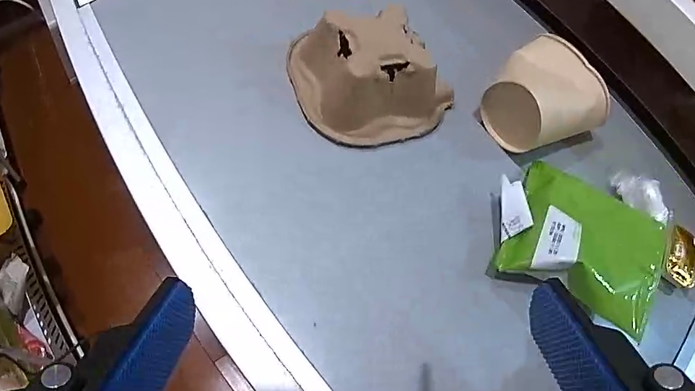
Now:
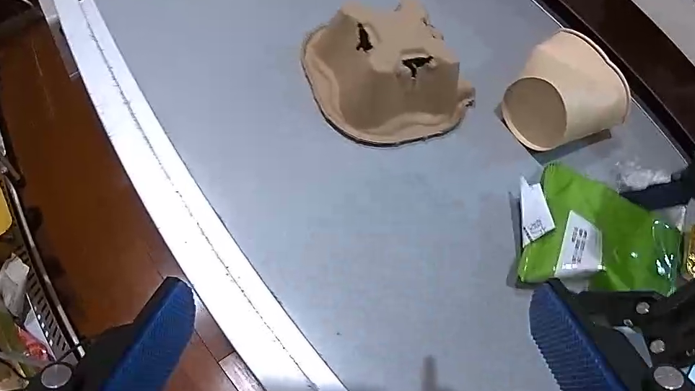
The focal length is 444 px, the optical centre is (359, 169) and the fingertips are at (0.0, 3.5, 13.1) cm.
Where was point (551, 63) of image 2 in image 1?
[528, 67]
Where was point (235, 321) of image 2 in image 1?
[218, 313]
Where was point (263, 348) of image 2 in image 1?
[247, 344]
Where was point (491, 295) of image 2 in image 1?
[471, 291]
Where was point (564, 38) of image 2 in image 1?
[544, 43]
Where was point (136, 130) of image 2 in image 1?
[130, 134]
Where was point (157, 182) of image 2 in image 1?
[150, 184]
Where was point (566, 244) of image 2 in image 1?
[544, 238]
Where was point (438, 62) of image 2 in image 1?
[415, 67]
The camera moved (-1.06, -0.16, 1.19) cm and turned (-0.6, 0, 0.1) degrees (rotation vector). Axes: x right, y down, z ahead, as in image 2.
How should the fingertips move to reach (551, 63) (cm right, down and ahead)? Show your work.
In image 1: (528, 67)
Lens distortion: too large to triangulate
Depth ≈ 27.3 cm
Right of the camera ≈ 12.9 cm
Down from the camera ≈ -7.2 cm
From the fingertips = (right, down, depth) − fingertips = (12.9, -7.2, 27.3) − (0.0, 3.5, 13.1) = (12.9, -10.7, 14.2) cm
Between the fingers? no
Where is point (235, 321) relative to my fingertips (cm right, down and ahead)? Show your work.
In image 1: (218, 313)
Lens distortion: too large to triangulate
Depth ≈ 18.0 cm
Right of the camera ≈ -5.4 cm
Down from the camera ≈ 6.6 cm
From the fingertips = (right, down, depth) − fingertips = (-5.4, 6.6, 18.0) − (0.0, 3.5, 13.1) = (-5.4, 3.1, 4.9) cm
Between the fingers? no
